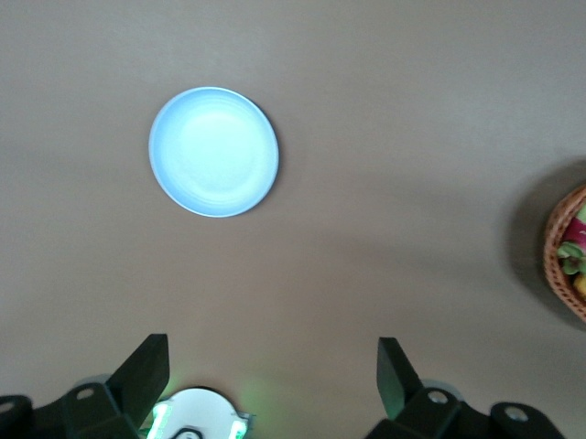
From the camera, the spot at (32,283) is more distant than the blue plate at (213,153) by eighty-nine millimetres.
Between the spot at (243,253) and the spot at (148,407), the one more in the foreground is the spot at (148,407).
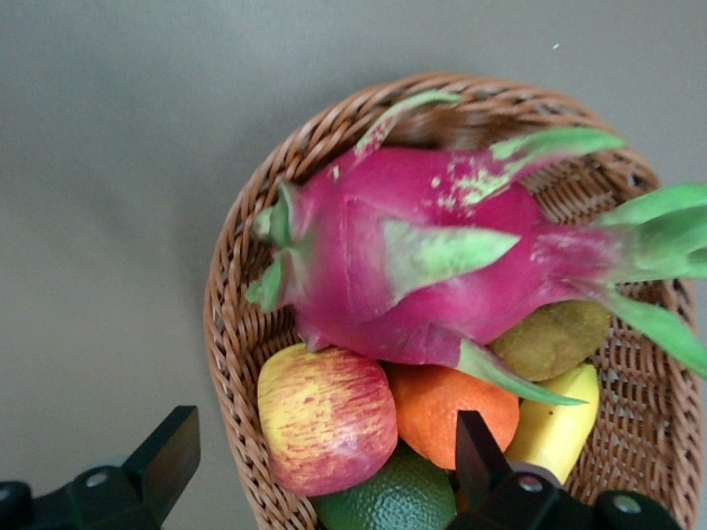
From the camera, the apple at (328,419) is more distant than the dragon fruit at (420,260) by thirty-nine millimetres.
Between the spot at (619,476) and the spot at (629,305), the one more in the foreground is the spot at (629,305).
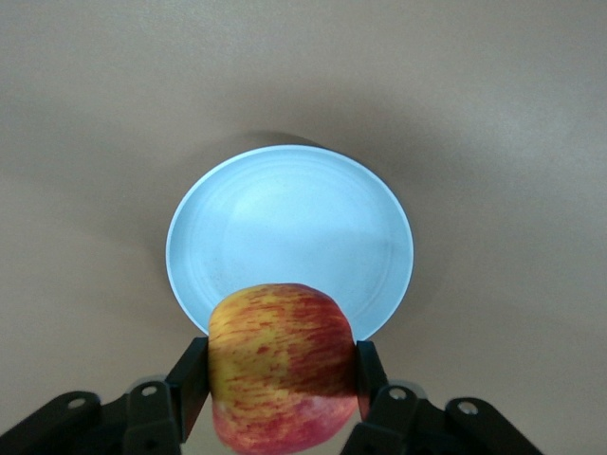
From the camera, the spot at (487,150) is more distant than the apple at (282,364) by one hundred fifty-nine millimetres.
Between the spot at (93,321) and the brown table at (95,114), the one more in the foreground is the brown table at (95,114).
